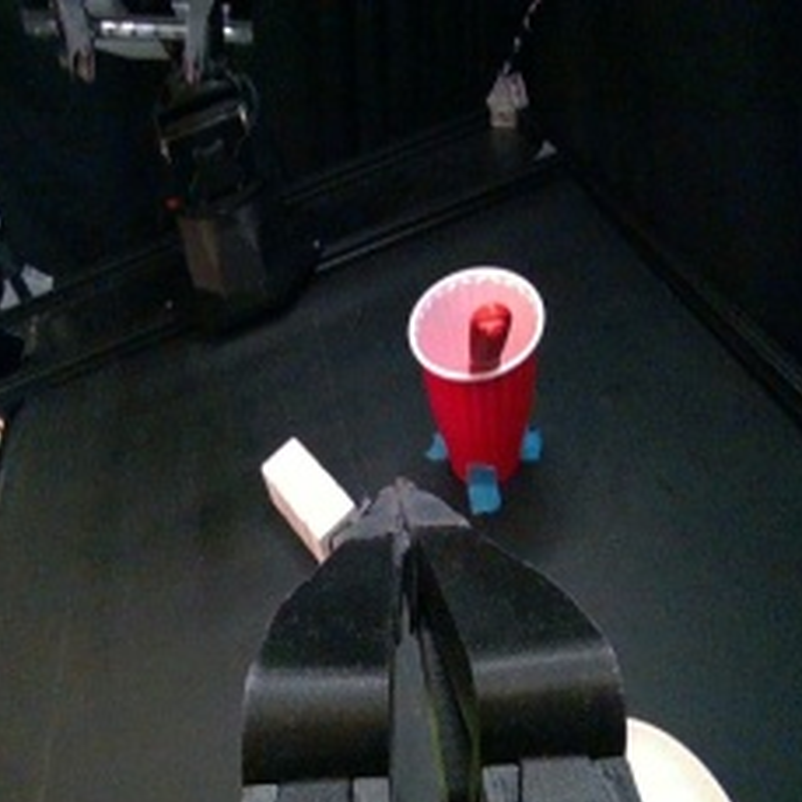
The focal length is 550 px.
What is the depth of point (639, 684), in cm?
35.1
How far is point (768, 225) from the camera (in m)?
0.45
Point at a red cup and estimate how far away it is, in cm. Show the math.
Position in the image: (481, 415)
Edges: (425, 372), (534, 372)
Apparent size = 534 - 425 = 109 px
Actual size ≈ 8.1 cm
Distance = focal length * actual size / apparent size = 550 * 8.1 / 109 = 40.9 cm
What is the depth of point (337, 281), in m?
0.69
